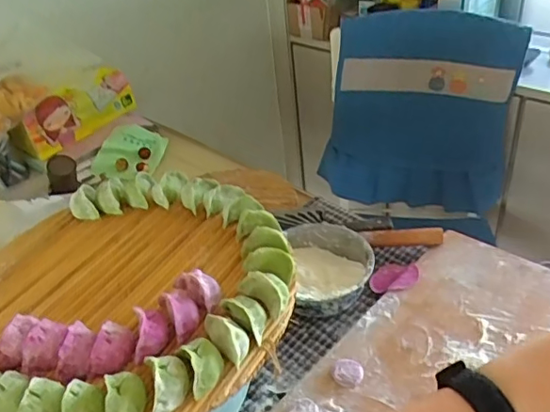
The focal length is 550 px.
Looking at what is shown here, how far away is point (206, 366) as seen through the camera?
20.19 inches

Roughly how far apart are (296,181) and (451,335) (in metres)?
1.147

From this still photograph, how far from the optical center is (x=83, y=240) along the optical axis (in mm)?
715

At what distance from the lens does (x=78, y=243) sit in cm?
71.1

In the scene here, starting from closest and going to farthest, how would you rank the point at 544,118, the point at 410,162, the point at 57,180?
the point at 57,180
the point at 544,118
the point at 410,162

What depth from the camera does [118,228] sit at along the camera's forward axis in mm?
723

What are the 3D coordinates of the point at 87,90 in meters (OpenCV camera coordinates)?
(-0.417, -0.256, 1.226)

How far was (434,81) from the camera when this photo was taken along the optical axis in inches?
49.41

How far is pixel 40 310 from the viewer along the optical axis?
631 millimetres

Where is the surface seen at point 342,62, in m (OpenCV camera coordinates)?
(0.159, -0.339, 1.302)

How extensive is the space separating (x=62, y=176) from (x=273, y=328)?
67.1cm

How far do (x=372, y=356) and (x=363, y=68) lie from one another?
0.786 meters

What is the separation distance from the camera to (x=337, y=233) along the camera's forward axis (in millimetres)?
856

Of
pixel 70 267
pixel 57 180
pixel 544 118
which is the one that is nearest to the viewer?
pixel 70 267

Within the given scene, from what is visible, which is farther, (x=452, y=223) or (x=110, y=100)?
(x=452, y=223)

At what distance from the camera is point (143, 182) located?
76.8 centimetres

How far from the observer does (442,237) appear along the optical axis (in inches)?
33.88

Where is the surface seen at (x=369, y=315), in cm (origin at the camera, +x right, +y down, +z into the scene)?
(13.1, 15.2, 76.6)

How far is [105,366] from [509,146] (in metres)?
1.074

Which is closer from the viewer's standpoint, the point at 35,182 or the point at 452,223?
the point at 35,182

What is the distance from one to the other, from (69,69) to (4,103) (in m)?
0.210

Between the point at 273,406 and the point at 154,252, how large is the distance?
0.240 meters
